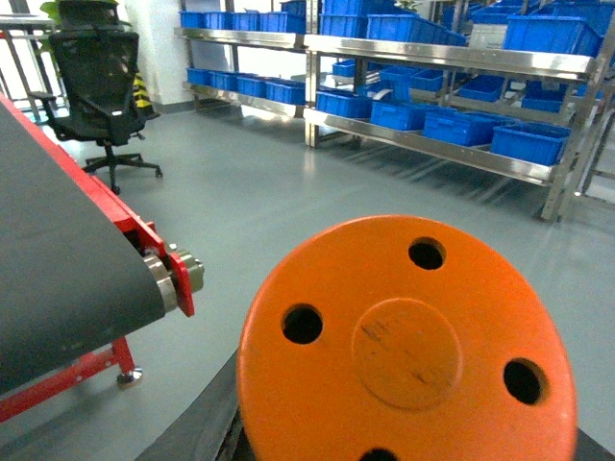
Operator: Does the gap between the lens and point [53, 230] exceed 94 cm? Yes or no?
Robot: No.
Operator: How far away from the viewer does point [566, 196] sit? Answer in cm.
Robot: 227.2 cm.
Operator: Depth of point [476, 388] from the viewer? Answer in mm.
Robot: 71 mm.
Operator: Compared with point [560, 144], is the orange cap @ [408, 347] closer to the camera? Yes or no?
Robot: Yes.
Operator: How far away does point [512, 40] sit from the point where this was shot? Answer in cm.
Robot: 200.4 cm.
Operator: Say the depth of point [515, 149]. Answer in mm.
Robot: 2214 mm.
